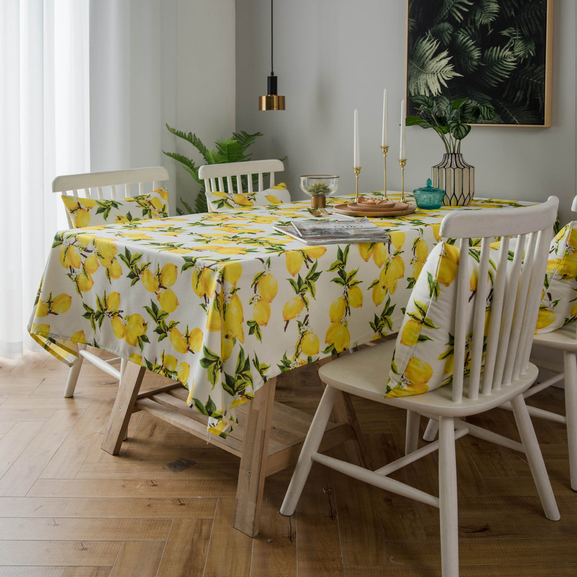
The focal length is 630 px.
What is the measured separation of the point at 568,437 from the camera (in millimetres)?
1879

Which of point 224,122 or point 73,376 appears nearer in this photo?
point 73,376

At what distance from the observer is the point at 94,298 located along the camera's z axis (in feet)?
5.75

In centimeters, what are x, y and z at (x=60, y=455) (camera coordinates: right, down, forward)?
(-74, 54, 205)

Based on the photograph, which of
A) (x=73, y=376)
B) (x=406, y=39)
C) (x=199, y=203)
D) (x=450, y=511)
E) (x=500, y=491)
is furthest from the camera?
(x=199, y=203)

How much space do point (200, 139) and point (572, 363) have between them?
259cm

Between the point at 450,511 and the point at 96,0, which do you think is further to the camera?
the point at 96,0

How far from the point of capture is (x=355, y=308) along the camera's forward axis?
1.71m

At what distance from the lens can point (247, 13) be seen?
12.2ft

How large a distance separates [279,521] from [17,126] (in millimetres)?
2117

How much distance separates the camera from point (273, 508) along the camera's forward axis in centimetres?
178

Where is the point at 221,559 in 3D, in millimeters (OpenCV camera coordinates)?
(-165, 666, 1561)

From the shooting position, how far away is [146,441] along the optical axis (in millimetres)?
2174

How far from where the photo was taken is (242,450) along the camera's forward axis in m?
1.68

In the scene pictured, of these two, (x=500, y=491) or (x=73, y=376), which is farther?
(x=73, y=376)

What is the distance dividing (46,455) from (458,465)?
1321mm

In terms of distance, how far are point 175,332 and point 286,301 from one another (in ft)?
0.91

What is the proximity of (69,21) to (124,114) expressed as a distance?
487 millimetres

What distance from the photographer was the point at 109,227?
1.93 metres

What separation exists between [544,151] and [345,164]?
42.1 inches

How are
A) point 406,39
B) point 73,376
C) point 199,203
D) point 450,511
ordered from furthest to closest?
point 199,203 → point 406,39 → point 73,376 → point 450,511

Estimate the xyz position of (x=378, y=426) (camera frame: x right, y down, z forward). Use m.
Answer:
(0.33, 0.50, 2.29)

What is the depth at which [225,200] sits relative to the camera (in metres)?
2.59
